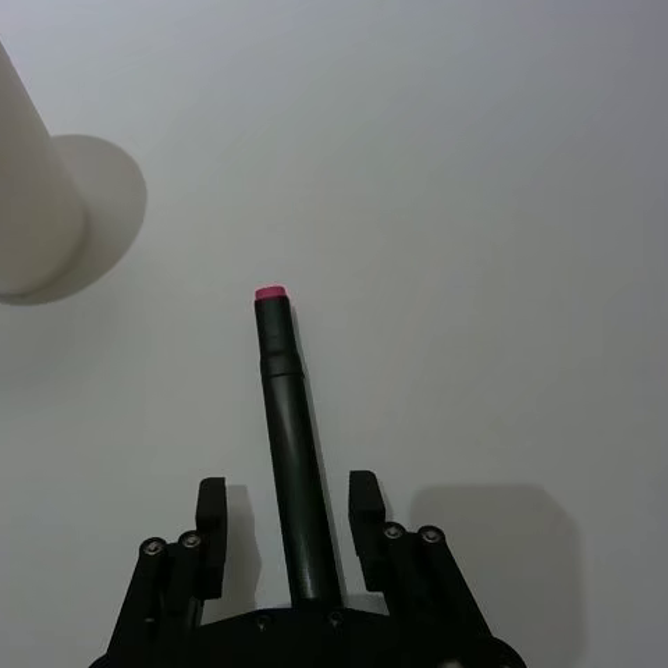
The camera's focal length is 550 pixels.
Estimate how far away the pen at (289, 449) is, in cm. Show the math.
Real span ≈ 1.8 cm
Opposite edges: (269, 452), (319, 445)
Apparent span = √((319 - 269)² + (452 - 445)²) = 50 px
Depth = focal length × real span / apparent span = 550 × 1.8 / 50 = 19.8 cm
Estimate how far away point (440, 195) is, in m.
0.243
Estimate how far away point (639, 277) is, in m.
0.218
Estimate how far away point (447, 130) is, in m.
0.256
